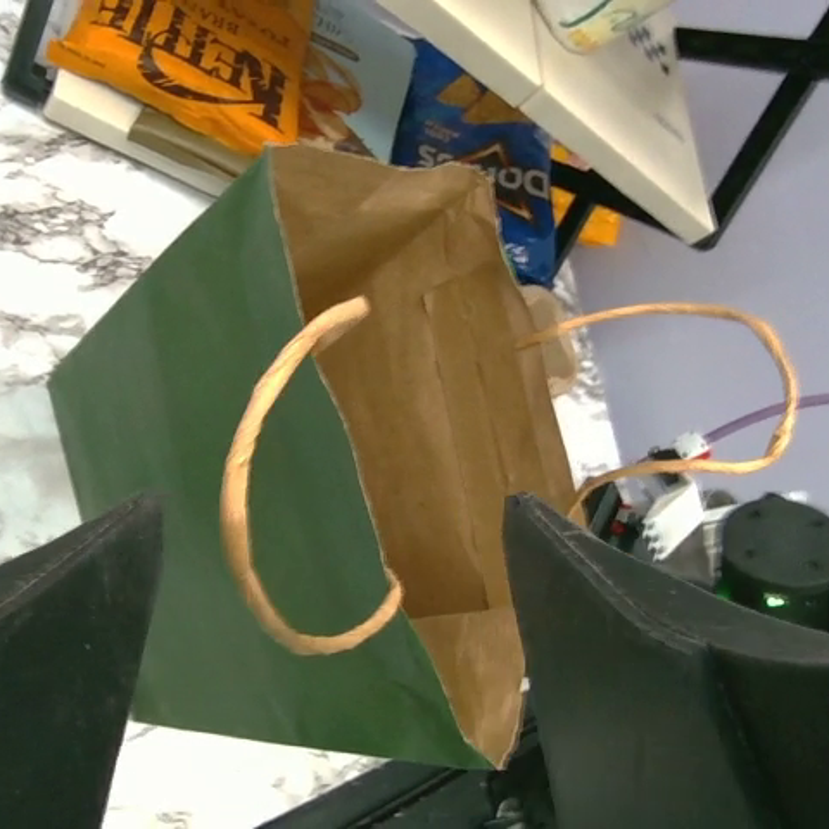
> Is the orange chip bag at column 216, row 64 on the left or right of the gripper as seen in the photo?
left
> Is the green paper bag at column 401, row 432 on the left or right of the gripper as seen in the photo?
right
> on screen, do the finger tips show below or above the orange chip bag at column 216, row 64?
below
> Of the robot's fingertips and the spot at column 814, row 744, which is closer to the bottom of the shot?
the spot at column 814, row 744
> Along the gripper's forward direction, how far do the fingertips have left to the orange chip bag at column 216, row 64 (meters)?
0.402
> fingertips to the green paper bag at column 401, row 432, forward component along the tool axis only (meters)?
0.125
